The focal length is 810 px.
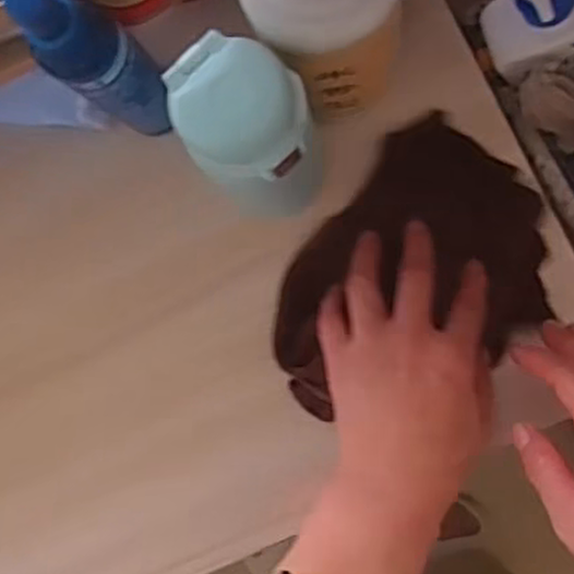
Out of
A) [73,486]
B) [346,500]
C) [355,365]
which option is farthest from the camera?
[73,486]

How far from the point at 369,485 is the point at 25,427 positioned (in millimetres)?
270

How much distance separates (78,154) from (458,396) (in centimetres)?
28.7

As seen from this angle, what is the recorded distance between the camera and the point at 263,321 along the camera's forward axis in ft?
1.699

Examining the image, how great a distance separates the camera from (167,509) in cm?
52.9

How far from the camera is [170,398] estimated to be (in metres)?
0.537

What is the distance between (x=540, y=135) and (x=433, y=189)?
0.094m

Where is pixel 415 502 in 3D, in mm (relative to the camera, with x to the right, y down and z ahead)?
(59, 100, 387)

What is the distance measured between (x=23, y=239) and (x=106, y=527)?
0.199 m

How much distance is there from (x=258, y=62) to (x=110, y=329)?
0.861 feet

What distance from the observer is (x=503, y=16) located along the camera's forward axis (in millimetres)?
507

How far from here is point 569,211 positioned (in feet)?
1.751

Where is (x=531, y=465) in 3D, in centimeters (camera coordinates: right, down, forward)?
(12.0, 8.7, 41.0)

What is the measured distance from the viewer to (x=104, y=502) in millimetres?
540

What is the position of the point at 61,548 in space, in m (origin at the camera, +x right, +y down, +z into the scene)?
(-0.149, 0.173, 0.540)

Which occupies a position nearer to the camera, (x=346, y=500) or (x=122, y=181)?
(x=346, y=500)

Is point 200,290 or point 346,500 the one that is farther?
point 200,290

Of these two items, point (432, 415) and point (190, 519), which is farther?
point (190, 519)

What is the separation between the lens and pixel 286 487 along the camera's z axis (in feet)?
1.644

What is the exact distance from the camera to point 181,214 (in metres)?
0.530

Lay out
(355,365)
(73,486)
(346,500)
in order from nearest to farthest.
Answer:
1. (346,500)
2. (355,365)
3. (73,486)

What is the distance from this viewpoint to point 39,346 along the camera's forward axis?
0.554 meters

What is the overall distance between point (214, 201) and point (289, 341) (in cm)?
10.4
